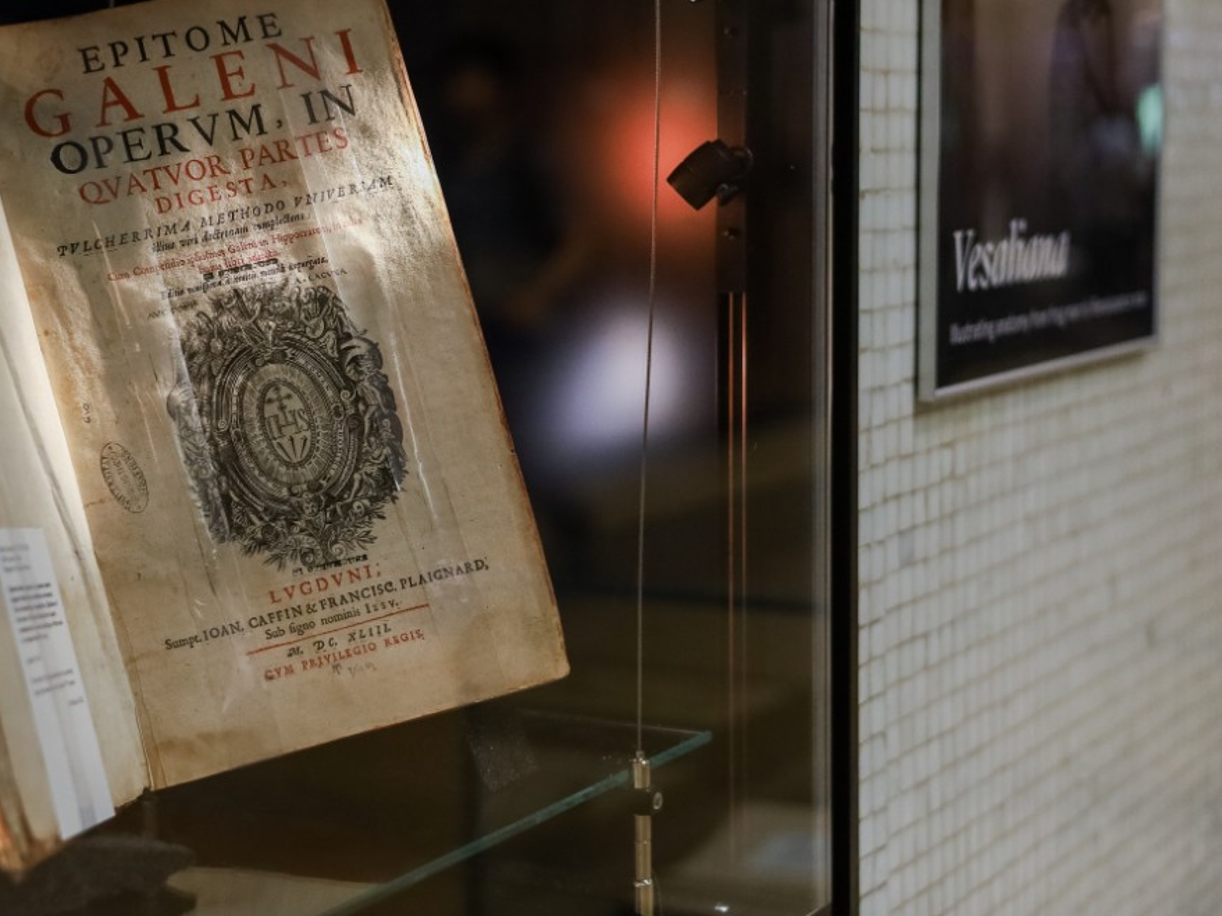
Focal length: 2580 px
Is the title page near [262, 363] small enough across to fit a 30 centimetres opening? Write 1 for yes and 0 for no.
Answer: 1
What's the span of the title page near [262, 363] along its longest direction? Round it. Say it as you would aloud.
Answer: thirty-three centimetres
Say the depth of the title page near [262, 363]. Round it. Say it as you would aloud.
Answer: one hundred thirteen centimetres
